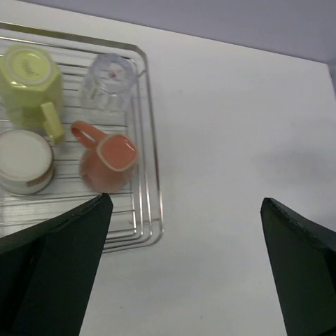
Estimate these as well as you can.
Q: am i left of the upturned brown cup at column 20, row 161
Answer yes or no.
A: no
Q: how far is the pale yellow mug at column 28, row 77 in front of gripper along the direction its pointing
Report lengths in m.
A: approximately 0.205m
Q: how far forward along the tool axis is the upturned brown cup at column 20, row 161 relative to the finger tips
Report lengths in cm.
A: approximately 12.8cm
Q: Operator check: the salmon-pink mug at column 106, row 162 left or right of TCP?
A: left
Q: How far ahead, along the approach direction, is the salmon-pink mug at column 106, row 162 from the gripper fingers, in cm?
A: approximately 14.7cm
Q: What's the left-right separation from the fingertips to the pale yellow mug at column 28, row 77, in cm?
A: 19.6cm left
